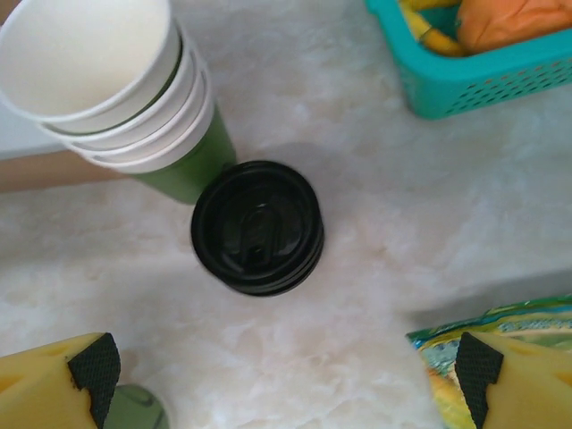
Q1. If the image is split into two equal columns numbered 0 and 1 from the right, which holds the teal basket @ x=475, y=75, column 1 or column 0?
A1. column 0

Q2. Sweeping your eyes across this photo in one direction, from which side, right or left, should you start so that the black lid is seen before the cup?
A2. right

Q3. If the gripper were lined up over the black lid but meant to reach the cup, which way should it shift in the image, left or right?
A3. left

Q4. Reading the image from its top edge downward, does the cup come before the black lid?
A4. yes

